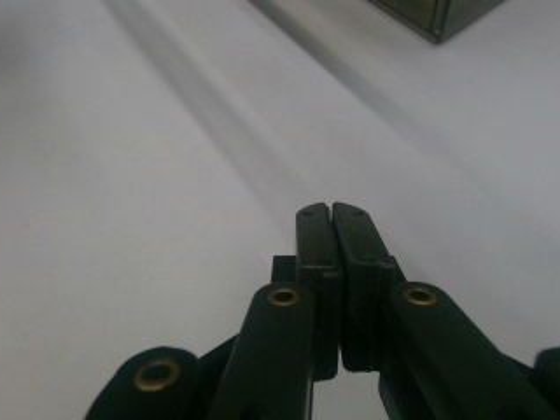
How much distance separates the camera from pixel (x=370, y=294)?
Looks like 75 mm.
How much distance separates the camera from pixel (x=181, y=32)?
Looks like 234 mm.
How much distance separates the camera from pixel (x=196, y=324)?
Looks like 151 mm.
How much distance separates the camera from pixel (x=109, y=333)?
Looks like 156 mm.
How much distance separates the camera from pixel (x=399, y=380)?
Looks like 66 mm.
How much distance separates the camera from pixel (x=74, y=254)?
Looks like 175 mm.
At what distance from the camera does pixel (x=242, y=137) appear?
Roughly 190 mm.
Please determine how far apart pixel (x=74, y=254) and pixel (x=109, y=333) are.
approx 43 mm
